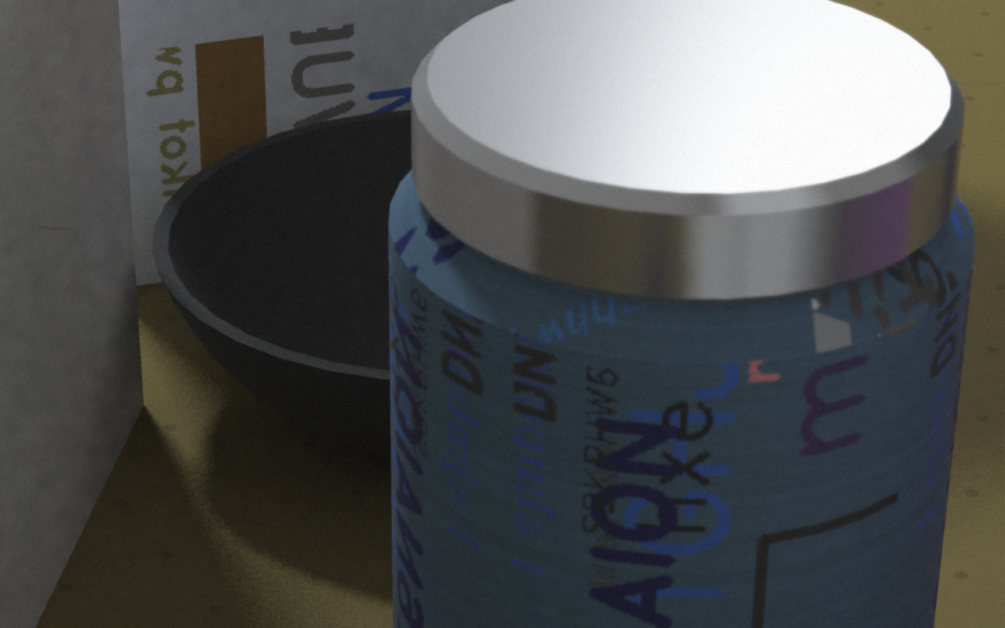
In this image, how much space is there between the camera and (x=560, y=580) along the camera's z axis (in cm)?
33.3

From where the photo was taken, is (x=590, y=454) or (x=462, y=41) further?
(x=462, y=41)

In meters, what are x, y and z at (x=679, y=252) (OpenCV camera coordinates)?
(0.021, -0.007, 0.310)

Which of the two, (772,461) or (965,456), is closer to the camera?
(772,461)

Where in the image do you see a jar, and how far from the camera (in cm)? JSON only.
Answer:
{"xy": [676, 319], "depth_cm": 31.5}

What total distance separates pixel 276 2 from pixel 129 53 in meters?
0.031

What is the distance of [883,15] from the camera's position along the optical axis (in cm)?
68.6

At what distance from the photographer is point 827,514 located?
0.329 m

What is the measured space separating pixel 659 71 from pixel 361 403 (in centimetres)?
13.7

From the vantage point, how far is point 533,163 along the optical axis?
31.5 centimetres

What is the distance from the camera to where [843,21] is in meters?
0.354

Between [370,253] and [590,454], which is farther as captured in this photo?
[370,253]

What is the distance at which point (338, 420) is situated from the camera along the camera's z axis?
468 millimetres

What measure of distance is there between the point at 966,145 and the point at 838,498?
0.303 metres

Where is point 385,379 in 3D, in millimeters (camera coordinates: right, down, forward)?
(-20, 11, 453)

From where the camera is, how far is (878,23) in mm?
353

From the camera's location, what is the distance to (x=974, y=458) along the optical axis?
498 millimetres
